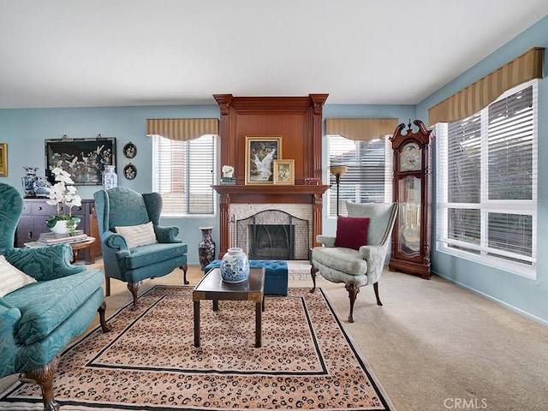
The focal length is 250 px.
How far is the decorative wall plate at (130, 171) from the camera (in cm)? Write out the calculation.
Opposite edges: (129, 163), (129, 180)
Real size ≈ 29.4 cm
Size in pixels = 180 - 163 = 17 px
Depth = focal length * real size / size in pixels = 250 * 29.4 / 17 = 432.4 cm
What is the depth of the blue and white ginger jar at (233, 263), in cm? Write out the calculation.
Opposite edges: (235, 247), (235, 283)
Real size ≈ 28.7 cm
Size in pixels = 283 - 247 = 36 px
Depth = focal length * real size / size in pixels = 250 * 28.7 / 36 = 199.3 cm
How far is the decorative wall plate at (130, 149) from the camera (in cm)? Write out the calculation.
Opposite edges: (130, 141), (130, 158)
Real size ≈ 29.2 cm
Size in pixels = 158 - 141 = 17 px
Depth = focal length * real size / size in pixels = 250 * 29.2 / 17 = 429.4 cm
